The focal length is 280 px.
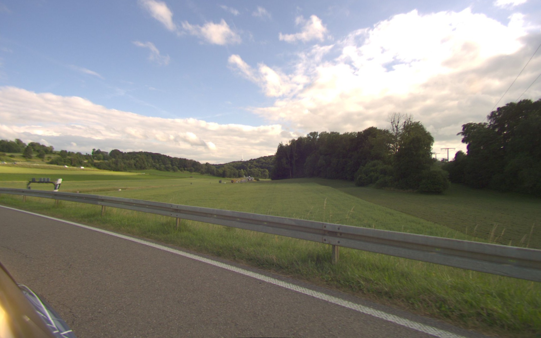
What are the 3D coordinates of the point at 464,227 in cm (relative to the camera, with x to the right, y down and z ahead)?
(2709, 791, 3851)

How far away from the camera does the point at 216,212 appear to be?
47.6 metres

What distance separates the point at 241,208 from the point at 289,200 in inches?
685

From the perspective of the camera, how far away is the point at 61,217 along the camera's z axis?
9414mm

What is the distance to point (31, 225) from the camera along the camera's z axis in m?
8.06

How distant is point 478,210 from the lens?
53.6m

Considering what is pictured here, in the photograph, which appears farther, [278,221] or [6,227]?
[278,221]

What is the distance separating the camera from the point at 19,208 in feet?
40.1

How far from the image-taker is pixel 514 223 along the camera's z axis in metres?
40.0

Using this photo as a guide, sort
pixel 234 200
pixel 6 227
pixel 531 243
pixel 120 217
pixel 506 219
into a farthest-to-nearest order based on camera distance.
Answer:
pixel 234 200 → pixel 506 219 → pixel 531 243 → pixel 120 217 → pixel 6 227

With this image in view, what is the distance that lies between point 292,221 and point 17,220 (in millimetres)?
32100

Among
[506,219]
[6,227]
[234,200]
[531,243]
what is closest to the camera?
[6,227]

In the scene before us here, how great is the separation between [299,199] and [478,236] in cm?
4037

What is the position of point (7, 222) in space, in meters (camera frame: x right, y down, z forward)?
(-7.99, 1.63, 8.68)

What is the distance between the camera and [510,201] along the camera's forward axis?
72.0m

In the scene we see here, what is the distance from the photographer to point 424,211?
53.7m

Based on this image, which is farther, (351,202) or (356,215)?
(351,202)

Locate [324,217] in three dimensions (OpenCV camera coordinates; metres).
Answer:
(8.98, 7.33, 43.19)

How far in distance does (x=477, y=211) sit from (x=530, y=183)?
1713 inches

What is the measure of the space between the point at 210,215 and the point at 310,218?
15501 millimetres

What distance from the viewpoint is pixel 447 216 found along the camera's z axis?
47.5 metres

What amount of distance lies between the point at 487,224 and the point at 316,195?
43006 mm

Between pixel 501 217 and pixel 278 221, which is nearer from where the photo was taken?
pixel 278 221
